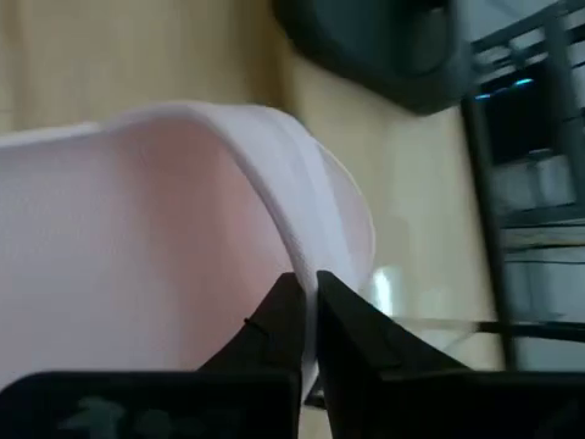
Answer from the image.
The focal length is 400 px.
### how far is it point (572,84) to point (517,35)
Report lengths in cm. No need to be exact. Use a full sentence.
As the crow flies, point (572,84) to point (517,35) is 49 cm.

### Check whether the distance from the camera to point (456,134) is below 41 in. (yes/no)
yes

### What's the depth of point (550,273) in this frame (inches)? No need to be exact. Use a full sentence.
Relative to the camera, point (550,273) sits at a depth of 104 in.

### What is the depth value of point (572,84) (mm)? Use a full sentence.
From the lens, point (572,84) is about 2165 mm away.

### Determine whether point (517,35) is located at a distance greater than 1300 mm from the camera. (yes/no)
yes

